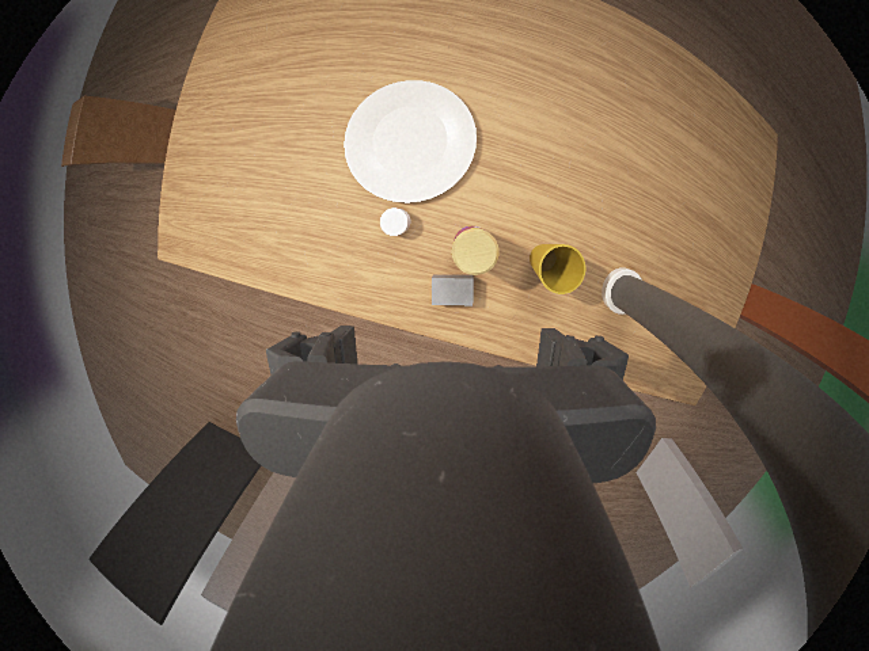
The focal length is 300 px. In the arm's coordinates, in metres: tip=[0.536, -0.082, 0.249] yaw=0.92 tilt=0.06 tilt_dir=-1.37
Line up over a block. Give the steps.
Block: pixel (452, 289)
Going straight down, the gripper lands at: (455, 261)
Offset right in the picture ≈ -0.006 m
Offset up in the picture ≈ -0.062 m
Picture right, in the arm's axes = (cos(yaw), sin(yaw)) = (cos(0.92), sin(0.92)) = (0.606, 0.796)
Picture up, in the arm's axes = (-sin(yaw), cos(yaw)) = (-0.796, 0.606)
Move = offset right * picture right + offset up * picture up = -0.006 * (0.606, 0.796) + (-0.062) * (-0.796, 0.606) = (0.046, -0.042) m
New position = tip + move = (0.536, -0.082) + (0.046, -0.042) = (0.582, -0.124) m
Distance to move = sqrt(0.046^2 + (-0.042)^2) = 0.062 m
Lined up before the move (within 0.02 m)? 0.062 >= 0.02, so no
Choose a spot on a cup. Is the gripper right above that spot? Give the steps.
Cup: pixel (558, 266)
Going straight down, the gripper lands at: (455, 261)
Offset right in the picture ≈ 0.181 m
Offset up in the picture ≈ -0.016 m
Picture right, in the arm's axes = (cos(yaw), sin(yaw)) = (cos(0.92), sin(0.92)) = (0.606, 0.796)
Picture up, in the arm's axes = (-sin(yaw), cos(yaw)) = (-0.796, 0.606)
Move = offset right * picture right + offset up * picture up = 0.181 * (0.606, 0.796) + (-0.016) * (-0.796, 0.606) = (0.122, 0.134) m
New position = tip + move = (0.536, -0.082) + (0.122, 0.134) = (0.658, 0.052) m
Distance to move = sqrt(0.122^2 + 0.134^2) = 0.181 m
Lined up (within 0.02 m)? 0.181 >= 0.02, so no
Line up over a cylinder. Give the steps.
Cylinder: pixel (395, 221)
Going straight down, the gripper lands at: (455, 261)
Offset right in the picture ≈ -0.101 m
Offset up in the picture ≈ 0.054 m
Picture right, in the arm's axes = (cos(yaw), sin(yaw)) = (cos(0.92), sin(0.92)) = (0.606, 0.796)
Picture up, in the arm's axes = (-sin(yaw), cos(yaw)) = (-0.796, 0.606)
Move = offset right * picture right + offset up * picture up = -0.101 * (0.606, 0.796) + 0.054 * (-0.796, 0.606) = (-0.104, -0.048) m
New position = tip + move = (0.536, -0.082) + (-0.104, -0.048) = (0.432, -0.130) m
Distance to move = sqrt((-0.104)^2 + (-0.048)^2) = 0.115 m
Lined up before the move (within 0.02 m)? 0.115 >= 0.02, so no
